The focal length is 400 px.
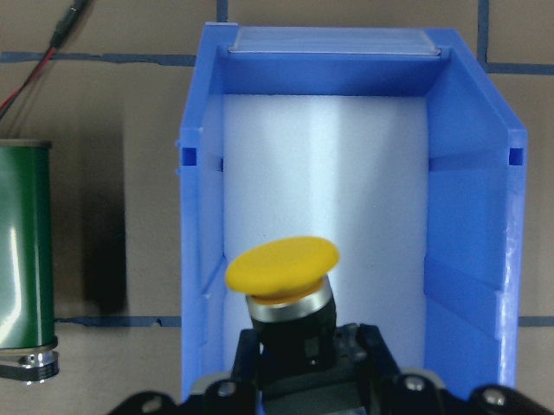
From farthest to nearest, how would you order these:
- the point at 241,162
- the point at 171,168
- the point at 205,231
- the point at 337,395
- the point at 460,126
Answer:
the point at 171,168, the point at 241,162, the point at 460,126, the point at 205,231, the point at 337,395

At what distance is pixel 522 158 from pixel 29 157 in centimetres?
33.1

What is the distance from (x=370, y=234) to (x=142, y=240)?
0.667ft

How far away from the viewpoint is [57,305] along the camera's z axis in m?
0.365

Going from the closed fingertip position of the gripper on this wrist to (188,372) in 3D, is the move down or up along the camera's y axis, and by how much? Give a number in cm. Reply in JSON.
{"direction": "down", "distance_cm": 3.8}

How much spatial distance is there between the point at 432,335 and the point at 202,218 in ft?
0.730

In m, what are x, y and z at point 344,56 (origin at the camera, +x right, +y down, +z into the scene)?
(0.046, -0.110, 0.297)

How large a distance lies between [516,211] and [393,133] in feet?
0.417

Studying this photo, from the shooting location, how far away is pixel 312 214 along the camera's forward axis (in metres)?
0.339

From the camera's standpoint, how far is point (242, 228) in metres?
0.337

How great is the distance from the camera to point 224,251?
0.338 m

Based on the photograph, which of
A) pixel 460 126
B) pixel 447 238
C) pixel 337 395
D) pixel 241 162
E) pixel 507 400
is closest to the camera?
pixel 507 400

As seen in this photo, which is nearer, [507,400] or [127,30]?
[507,400]

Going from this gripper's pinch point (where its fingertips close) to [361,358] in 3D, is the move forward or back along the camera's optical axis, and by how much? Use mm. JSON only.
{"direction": "back", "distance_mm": 27}

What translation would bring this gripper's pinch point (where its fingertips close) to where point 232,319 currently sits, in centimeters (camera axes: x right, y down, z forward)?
(-5.3, 3.7, 17.9)

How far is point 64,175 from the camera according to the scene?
0.358m

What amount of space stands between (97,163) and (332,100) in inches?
8.49

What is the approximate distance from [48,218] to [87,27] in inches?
6.87

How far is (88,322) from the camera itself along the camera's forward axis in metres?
0.367

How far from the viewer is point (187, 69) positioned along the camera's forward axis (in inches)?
14.04

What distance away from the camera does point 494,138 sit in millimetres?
248

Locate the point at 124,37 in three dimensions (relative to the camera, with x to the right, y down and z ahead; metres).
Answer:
(-0.140, -0.148, 0.354)

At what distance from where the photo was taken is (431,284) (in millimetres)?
333

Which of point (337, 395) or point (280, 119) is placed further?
point (280, 119)

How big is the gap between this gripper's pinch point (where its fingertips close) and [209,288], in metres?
0.107

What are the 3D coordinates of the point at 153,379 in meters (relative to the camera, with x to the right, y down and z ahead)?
(-0.120, 0.162, 0.372)

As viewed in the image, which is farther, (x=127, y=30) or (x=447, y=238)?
(x=127, y=30)
